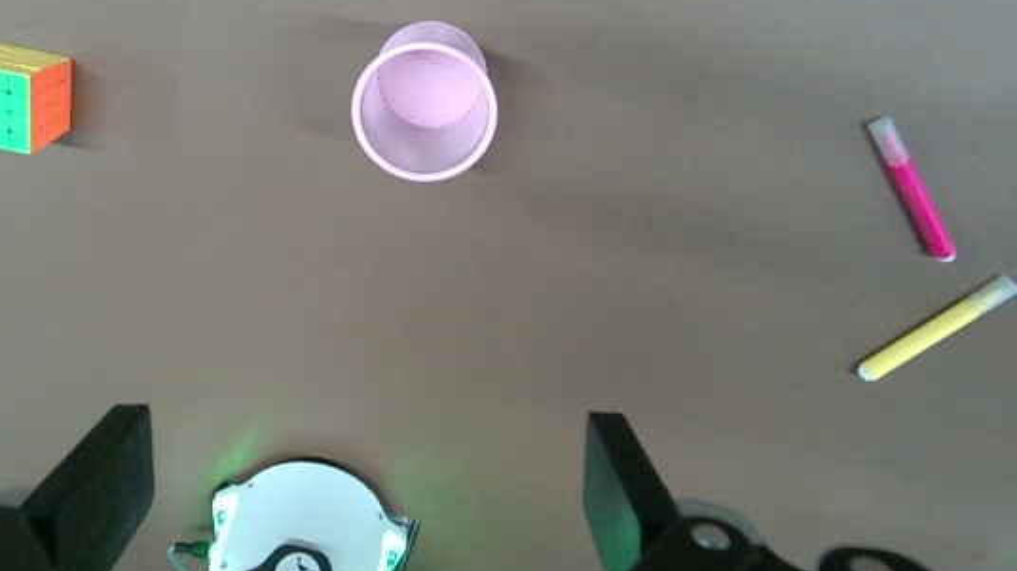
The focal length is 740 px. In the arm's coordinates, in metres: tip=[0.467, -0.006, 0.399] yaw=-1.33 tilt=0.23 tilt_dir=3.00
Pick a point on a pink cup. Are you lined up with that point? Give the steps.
Pink cup: pixel (424, 109)
Spot straight below the gripper: (447, 102)
Gap right in the image: about -0.017 m
Gap up in the image: about -0.005 m
Image right, in the arm's axes = (cos(yaw), sin(yaw)) = (cos(-1.33), sin(-1.33)) = (0.238, -0.971)
Image up, in the arm's axes = (-sin(yaw), cos(yaw)) = (0.971, 0.238)
Move = gap right * image right + gap up * image up = -0.017 * (0.238, -0.971) + (-0.005) * (0.971, 0.238) = (-0.009, 0.015) m
Goal = tip + move = (0.467, -0.006) + (-0.009, 0.015) = (0.458, 0.009) m
Distance to move = sqrt((-0.009)^2 + 0.015^2) = 0.017 m
Lined up (within 0.02 m)? 0.017 < 0.02, so yes
